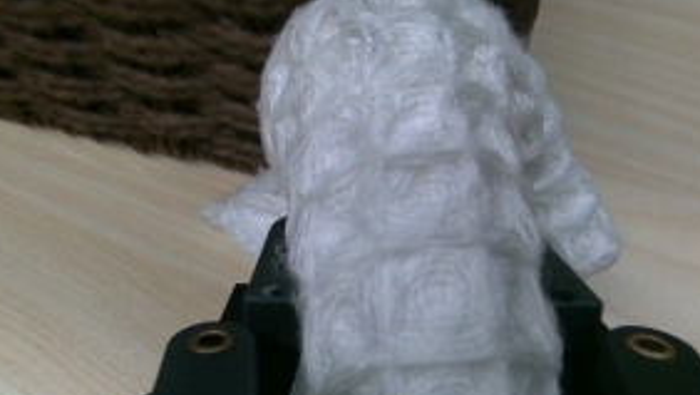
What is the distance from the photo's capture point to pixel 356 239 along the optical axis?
2.66 inches

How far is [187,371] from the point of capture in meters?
0.064

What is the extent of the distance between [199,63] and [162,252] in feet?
0.170

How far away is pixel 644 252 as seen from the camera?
0.139 m

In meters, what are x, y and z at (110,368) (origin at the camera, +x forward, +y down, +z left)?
(0.126, 0.041, 0.057)

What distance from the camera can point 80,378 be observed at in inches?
4.92

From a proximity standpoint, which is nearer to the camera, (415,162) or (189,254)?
(415,162)

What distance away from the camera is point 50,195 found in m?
0.152

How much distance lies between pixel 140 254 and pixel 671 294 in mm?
136

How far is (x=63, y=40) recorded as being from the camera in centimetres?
12.7

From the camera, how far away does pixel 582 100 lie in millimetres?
166

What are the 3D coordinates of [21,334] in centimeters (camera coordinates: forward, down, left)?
(13.1, 3.4, 8.1)

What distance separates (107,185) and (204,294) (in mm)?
47

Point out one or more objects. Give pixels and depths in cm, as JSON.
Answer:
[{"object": "basket wall", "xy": [65, 28], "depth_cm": 12.3}, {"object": "cloth", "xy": [415, 165], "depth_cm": 6.7}]

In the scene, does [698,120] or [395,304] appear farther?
[698,120]

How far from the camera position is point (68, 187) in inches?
6.05

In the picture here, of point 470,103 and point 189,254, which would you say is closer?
point 470,103

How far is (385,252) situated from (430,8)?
3.3cm
